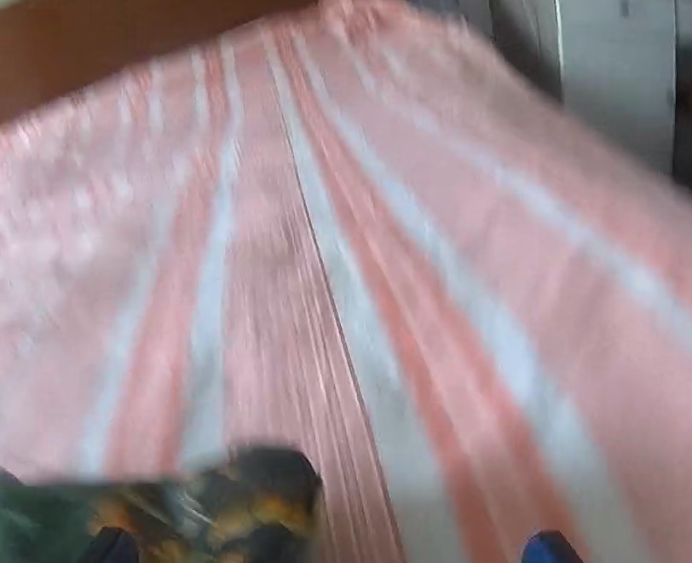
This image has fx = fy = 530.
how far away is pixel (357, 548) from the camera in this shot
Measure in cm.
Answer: 20.9
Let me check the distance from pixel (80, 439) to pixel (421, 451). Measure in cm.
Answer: 21.4
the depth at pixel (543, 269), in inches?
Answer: 14.5
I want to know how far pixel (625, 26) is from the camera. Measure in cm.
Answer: 122.7
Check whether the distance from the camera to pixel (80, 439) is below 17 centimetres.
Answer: No
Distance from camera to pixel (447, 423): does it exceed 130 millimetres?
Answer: Yes
